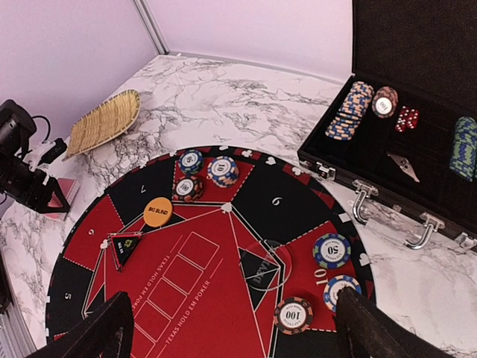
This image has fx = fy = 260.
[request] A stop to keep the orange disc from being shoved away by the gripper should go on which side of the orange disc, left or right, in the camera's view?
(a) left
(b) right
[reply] a
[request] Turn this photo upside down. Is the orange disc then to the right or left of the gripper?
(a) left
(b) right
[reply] b
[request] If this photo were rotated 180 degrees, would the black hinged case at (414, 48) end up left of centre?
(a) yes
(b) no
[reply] a
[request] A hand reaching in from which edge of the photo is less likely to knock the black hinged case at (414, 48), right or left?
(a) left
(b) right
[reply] a
